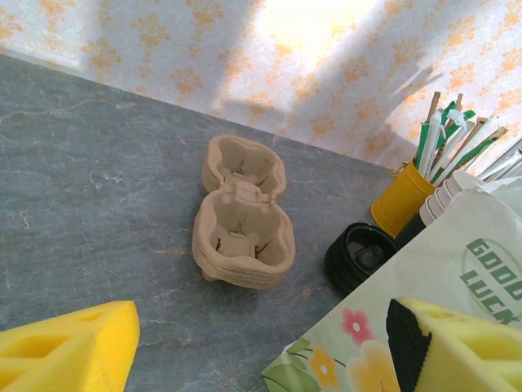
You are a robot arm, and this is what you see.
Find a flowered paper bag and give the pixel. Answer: (424, 278)
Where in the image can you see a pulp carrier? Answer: (242, 216)
